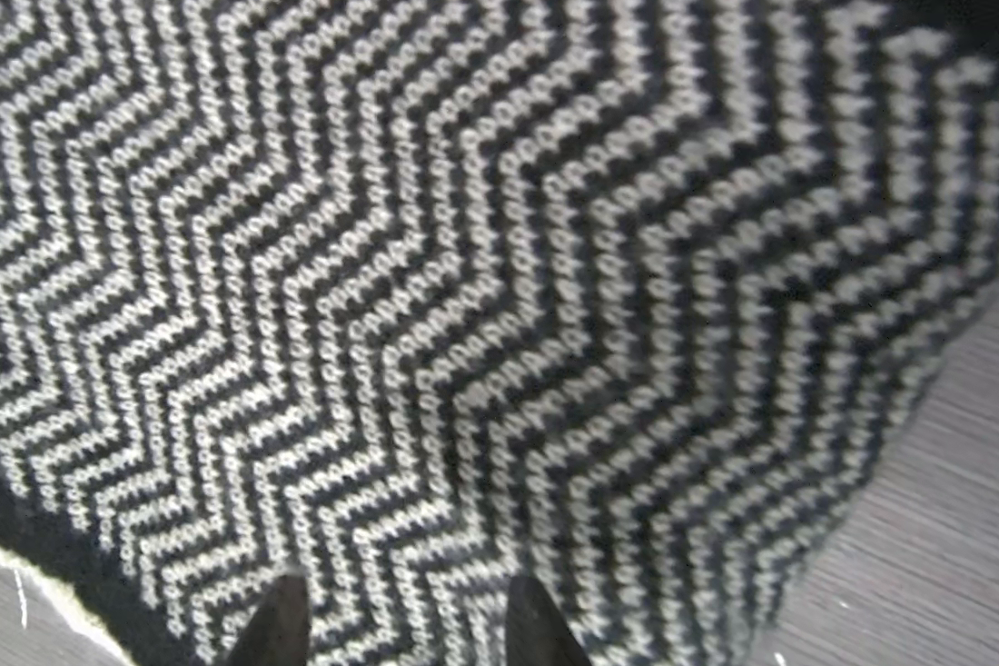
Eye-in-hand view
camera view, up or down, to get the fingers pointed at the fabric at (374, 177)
Shift up.
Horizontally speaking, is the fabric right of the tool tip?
no
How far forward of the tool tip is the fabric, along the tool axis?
Something like 6.1 cm.
